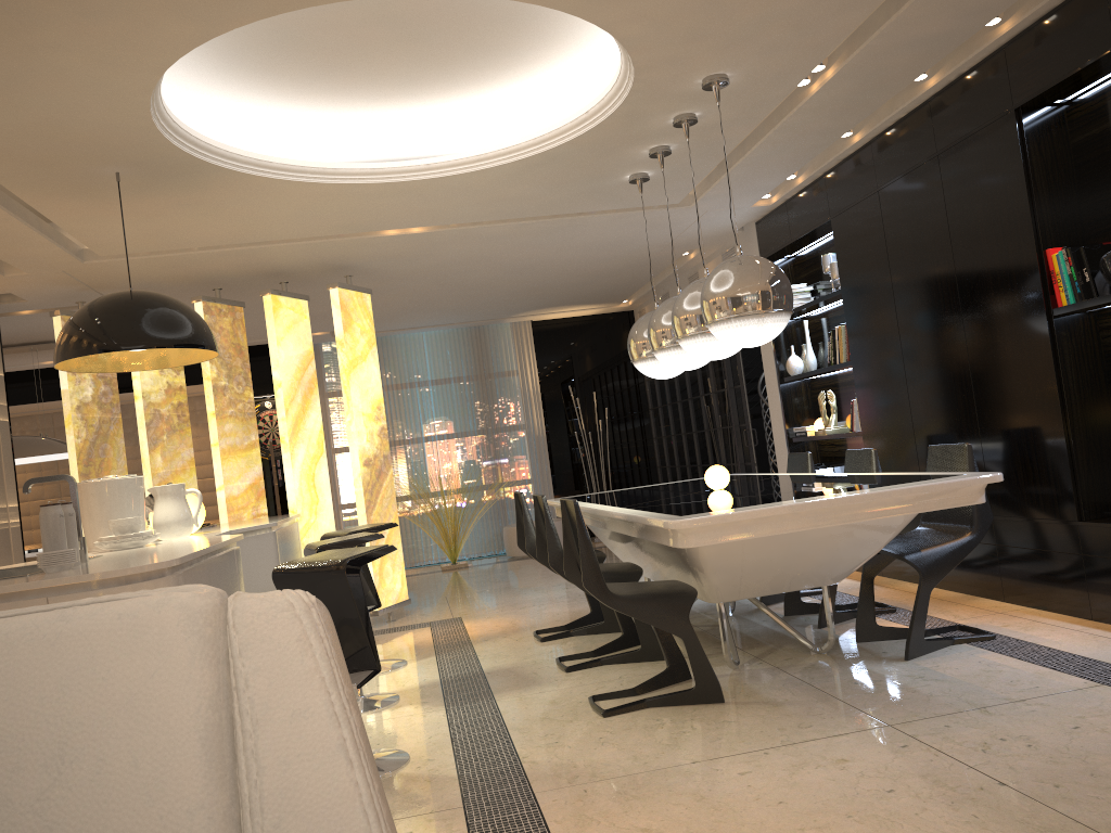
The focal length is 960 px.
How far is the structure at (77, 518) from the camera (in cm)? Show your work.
Endpoints: (23, 485), (85, 548)
Actual span ~ 30.2 cm
Apparent span = sqrt((85 - 23)**2 + (548 - 485)**2) = 88 px
Depth = focal length * actual span / apparent span = 960 * 30.2 / 88 = 329.5 cm
